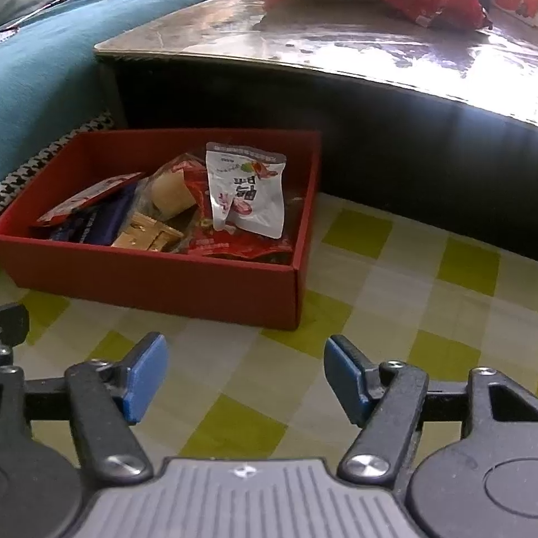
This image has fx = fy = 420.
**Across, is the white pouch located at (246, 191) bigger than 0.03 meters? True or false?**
true

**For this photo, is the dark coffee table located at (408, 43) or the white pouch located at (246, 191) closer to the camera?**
Looks like the white pouch.

